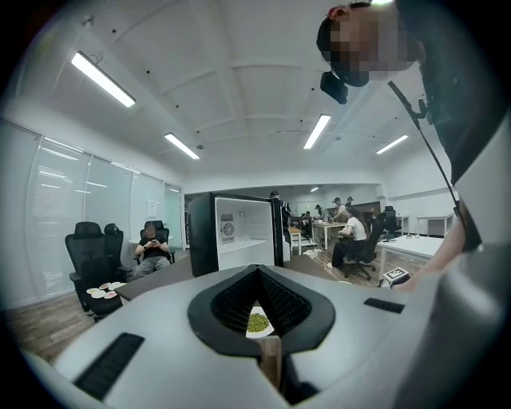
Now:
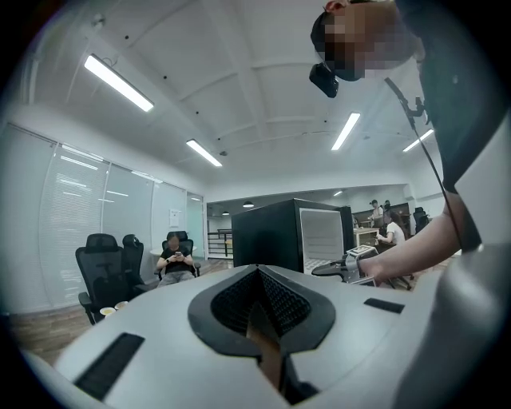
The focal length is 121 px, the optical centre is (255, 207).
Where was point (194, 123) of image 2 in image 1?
[174, 116]
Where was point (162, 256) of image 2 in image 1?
[140, 243]
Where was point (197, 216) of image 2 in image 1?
[175, 207]
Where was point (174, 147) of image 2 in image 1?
[153, 139]
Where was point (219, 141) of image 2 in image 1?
[198, 134]
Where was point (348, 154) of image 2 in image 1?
[322, 153]
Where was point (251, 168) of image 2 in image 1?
[229, 162]
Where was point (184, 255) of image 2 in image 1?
[160, 242]
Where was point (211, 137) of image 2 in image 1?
[191, 130]
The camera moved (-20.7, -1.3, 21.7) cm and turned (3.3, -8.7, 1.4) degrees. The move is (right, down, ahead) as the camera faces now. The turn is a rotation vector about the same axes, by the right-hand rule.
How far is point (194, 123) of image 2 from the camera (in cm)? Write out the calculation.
In image 1: (174, 116)
Lens distortion: too large to triangulate
Estimated depth ≈ 234.8 cm
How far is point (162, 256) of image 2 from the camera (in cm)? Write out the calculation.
In image 1: (140, 243)
Lens distortion: too large to triangulate
Estimated depth ≈ 148.5 cm
